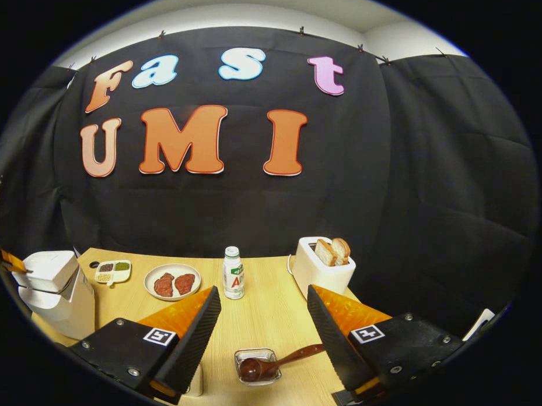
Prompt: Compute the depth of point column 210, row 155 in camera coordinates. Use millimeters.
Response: 652 mm

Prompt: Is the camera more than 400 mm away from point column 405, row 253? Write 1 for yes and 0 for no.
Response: 1

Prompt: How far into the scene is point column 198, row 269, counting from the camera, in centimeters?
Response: 62.6 cm

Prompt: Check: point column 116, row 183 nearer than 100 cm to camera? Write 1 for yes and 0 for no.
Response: 1

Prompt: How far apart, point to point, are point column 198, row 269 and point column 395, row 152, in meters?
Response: 1.055 m

